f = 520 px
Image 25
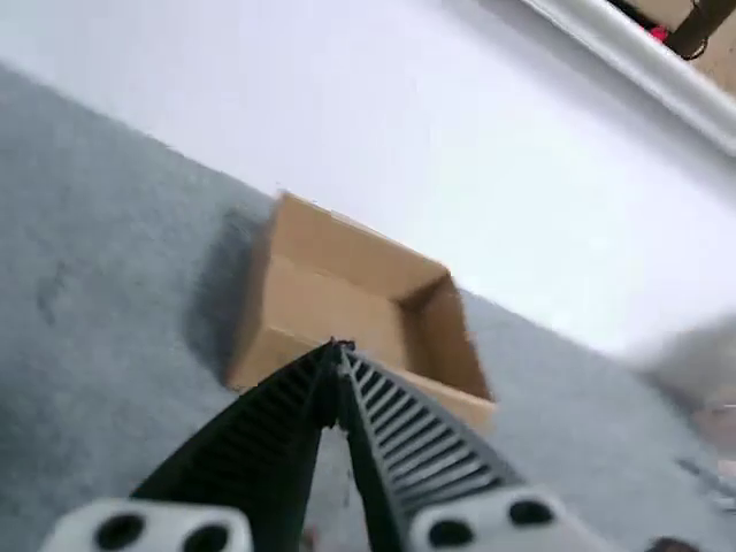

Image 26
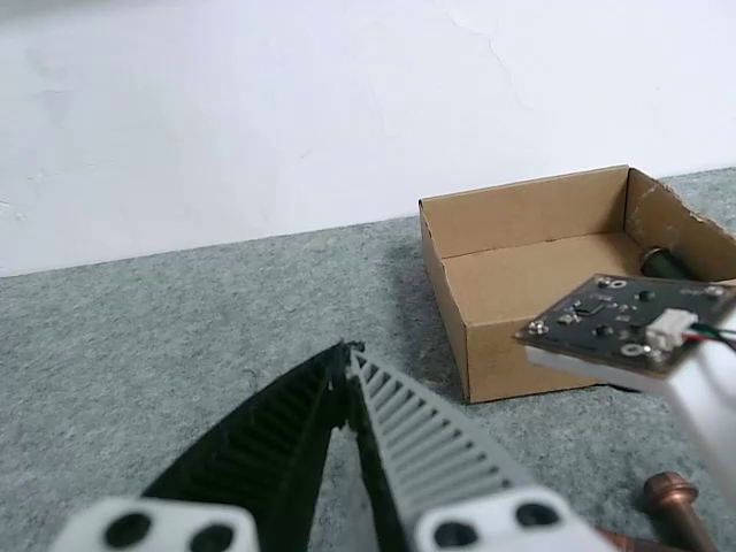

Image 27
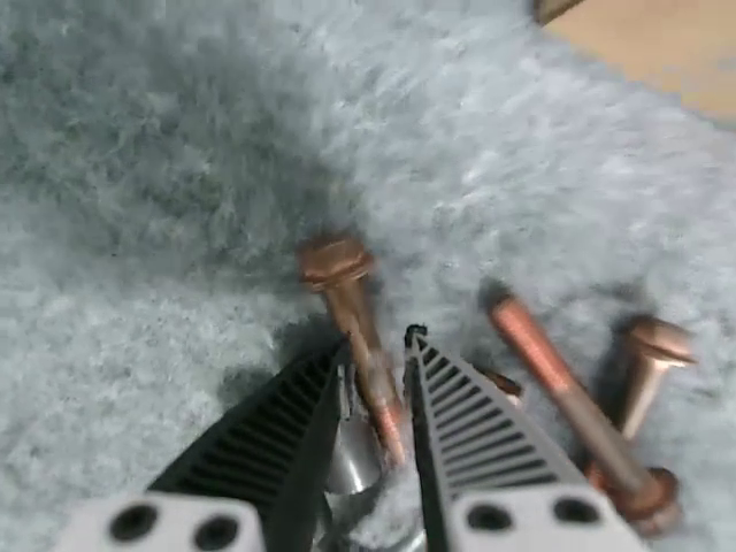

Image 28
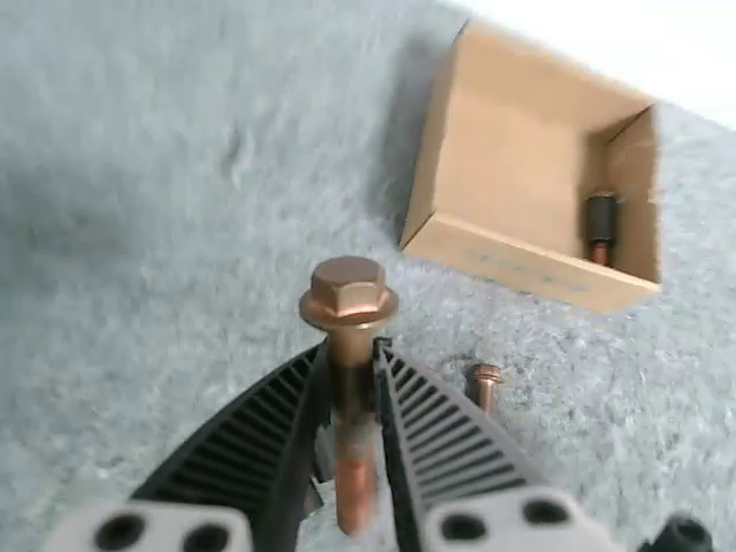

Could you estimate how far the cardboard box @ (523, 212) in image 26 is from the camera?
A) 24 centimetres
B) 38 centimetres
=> B
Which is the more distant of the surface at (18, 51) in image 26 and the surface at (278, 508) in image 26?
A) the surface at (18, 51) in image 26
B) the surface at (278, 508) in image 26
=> A
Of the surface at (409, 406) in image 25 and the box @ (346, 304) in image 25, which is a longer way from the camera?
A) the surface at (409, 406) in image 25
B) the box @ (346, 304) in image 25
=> B
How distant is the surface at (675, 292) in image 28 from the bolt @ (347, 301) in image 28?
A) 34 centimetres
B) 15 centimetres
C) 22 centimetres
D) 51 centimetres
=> A
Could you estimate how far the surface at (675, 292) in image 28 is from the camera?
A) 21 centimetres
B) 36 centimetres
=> B
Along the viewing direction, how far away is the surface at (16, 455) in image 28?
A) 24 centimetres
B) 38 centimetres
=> A
